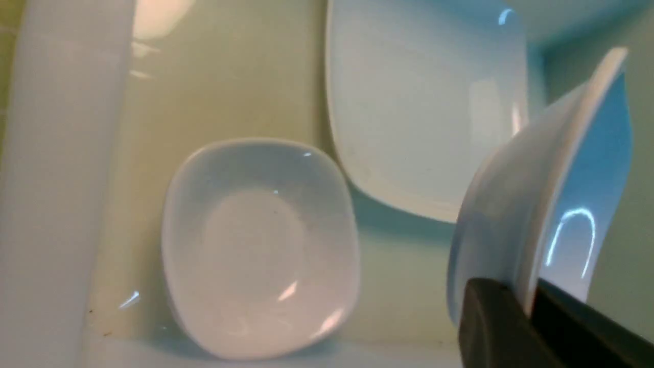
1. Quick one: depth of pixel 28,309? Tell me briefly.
The range from the camera to pixel 28,309 is 229 millimetres.
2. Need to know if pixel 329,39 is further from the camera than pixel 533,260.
Yes
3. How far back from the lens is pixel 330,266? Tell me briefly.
In camera coordinates, pixel 330,266 has a depth of 300 millimetres.
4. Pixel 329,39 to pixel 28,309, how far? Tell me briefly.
The direct distance between pixel 329,39 and pixel 28,309 works out to 282 millimetres.
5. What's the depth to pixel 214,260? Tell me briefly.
The distance from the camera to pixel 214,260 is 270 millimetres.
